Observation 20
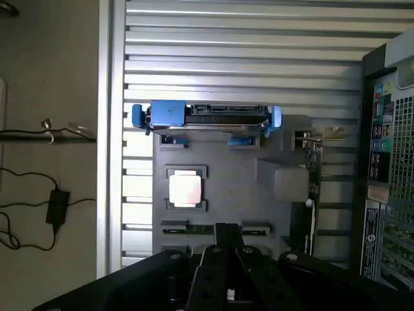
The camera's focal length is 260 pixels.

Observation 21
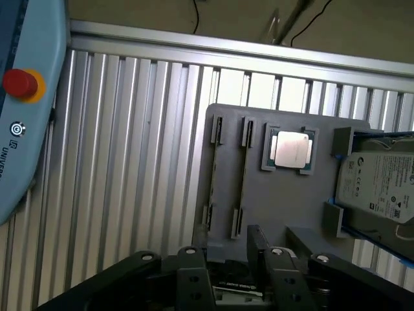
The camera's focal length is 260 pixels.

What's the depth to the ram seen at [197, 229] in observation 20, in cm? Somewhere near 35.1 centimeters.
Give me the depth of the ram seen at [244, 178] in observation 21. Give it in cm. Close to 31.5 centimeters.
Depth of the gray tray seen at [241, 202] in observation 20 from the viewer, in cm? Its depth is about 35.2 centimeters.
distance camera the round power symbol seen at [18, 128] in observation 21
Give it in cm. Looks like 28.0 centimeters.
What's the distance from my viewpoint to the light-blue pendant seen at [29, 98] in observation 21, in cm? Roughly 27.7 centimeters.
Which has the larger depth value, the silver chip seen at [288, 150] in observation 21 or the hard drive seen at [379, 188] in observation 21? The silver chip sits farther back.
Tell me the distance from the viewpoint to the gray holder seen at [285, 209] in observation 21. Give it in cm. Its depth is about 32.2 centimeters.
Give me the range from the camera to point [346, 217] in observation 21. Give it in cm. I'd say 29.2 centimeters.
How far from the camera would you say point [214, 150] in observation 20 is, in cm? Approximately 35.0 centimeters.
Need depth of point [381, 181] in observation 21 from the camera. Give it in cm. 24.1 centimeters or so.
